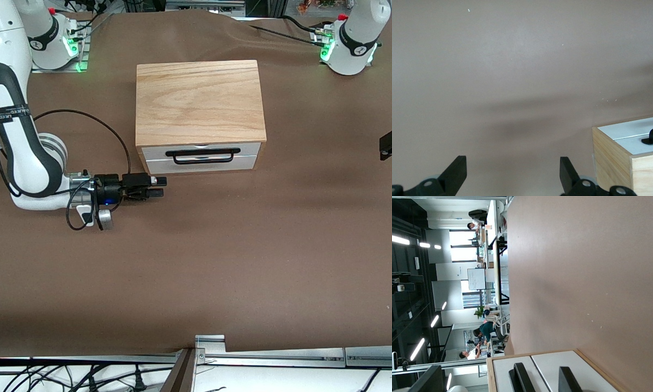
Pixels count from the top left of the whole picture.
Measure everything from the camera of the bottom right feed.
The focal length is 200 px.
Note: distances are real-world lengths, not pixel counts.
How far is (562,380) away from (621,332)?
215 mm

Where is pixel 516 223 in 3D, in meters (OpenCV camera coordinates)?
(-0.031, -0.365, 1.030)

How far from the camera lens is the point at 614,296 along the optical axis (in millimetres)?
322

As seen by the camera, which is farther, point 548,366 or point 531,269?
point 531,269

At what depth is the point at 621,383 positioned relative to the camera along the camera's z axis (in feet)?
1.031

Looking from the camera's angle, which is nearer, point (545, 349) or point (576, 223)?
point (576, 223)

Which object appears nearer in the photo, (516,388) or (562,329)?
(516,388)

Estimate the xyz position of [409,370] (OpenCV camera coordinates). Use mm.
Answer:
(-808, 550, 1365)

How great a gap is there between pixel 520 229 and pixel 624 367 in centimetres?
79.3

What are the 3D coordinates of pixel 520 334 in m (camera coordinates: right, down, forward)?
(-0.014, 0.227, 1.110)

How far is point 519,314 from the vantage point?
1109 millimetres

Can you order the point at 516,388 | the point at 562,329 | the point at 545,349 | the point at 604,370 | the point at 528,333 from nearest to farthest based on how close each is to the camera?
1. the point at 516,388
2. the point at 604,370
3. the point at 562,329
4. the point at 545,349
5. the point at 528,333

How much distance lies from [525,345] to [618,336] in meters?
0.713

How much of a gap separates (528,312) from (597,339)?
0.527 metres

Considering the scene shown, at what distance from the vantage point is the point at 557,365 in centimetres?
37.9

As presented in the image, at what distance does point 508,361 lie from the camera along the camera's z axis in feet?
1.300

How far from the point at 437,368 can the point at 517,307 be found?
99.3 cm

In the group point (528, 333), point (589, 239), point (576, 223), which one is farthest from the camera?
point (528, 333)

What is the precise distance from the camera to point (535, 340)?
2.619 ft

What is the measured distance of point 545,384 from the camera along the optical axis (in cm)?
32.3

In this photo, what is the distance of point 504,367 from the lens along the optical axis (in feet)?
1.219

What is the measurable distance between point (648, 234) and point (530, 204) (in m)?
0.588

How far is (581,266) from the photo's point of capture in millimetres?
418
